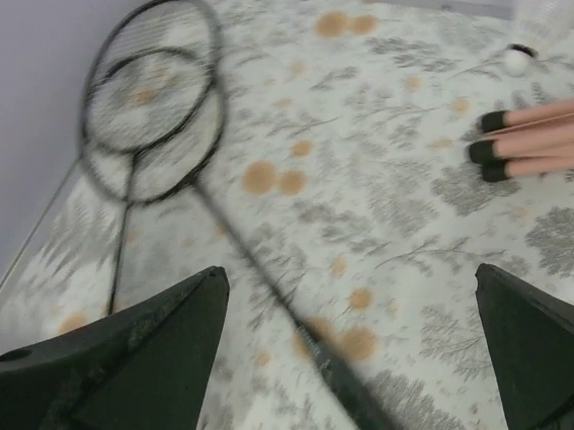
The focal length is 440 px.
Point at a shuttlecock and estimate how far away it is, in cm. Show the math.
Pixel: (547, 7)
Edge pixels: (514, 23), (565, 34)
Size in pixels = √((565 − 514)² + (34 − 23)²) = 52 px
Physical size ≈ 4.9 cm
Depth = focal length × physical size / size in pixels = 440 × 4.9 / 52 = 41.5 cm
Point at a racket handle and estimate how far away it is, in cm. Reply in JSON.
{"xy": [377, 429], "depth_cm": 33.8}
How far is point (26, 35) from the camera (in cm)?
53.0
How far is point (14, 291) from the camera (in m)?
0.51
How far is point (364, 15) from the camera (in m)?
0.50
